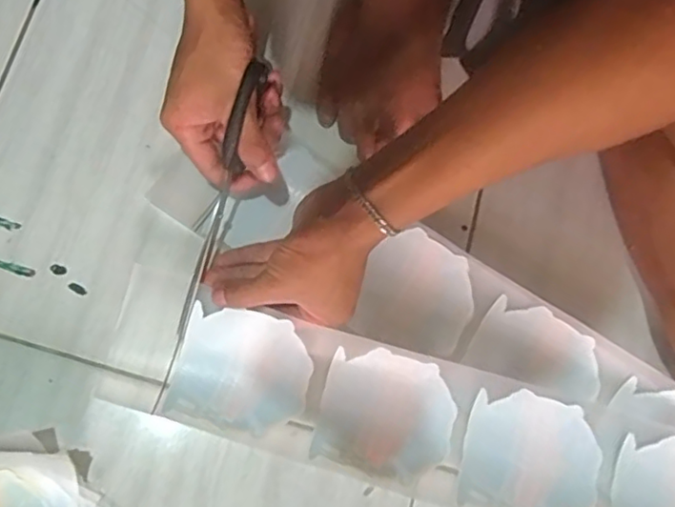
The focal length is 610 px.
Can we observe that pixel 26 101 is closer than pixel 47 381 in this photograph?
No

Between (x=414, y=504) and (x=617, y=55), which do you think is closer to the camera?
(x=617, y=55)

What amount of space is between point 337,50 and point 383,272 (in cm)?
18.3

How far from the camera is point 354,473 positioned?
43.4 centimetres

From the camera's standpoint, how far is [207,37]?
0.387 m

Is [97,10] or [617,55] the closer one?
[617,55]

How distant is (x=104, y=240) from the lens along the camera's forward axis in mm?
452

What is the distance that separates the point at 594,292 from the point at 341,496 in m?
0.243

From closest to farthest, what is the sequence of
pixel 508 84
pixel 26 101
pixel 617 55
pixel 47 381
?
pixel 617 55 < pixel 508 84 < pixel 47 381 < pixel 26 101

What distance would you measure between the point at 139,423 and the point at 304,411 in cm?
12.0

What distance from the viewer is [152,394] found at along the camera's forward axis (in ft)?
1.408

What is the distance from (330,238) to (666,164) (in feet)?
0.754

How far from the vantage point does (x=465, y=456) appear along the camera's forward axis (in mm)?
449

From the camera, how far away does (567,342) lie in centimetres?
47.3

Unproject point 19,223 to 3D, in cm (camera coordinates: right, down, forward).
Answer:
(-24.8, -2.3, 45.0)

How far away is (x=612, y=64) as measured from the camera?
308mm

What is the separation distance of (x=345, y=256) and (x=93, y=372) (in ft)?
0.675

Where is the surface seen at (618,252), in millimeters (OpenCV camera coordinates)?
(215, -1, 500)

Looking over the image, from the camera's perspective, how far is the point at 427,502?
0.442 meters

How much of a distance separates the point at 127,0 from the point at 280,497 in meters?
0.421

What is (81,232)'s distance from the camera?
45.2 centimetres

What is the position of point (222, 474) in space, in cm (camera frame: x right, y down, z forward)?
(-8.3, 15.7, 42.6)

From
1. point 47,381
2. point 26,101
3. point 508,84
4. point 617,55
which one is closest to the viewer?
point 617,55
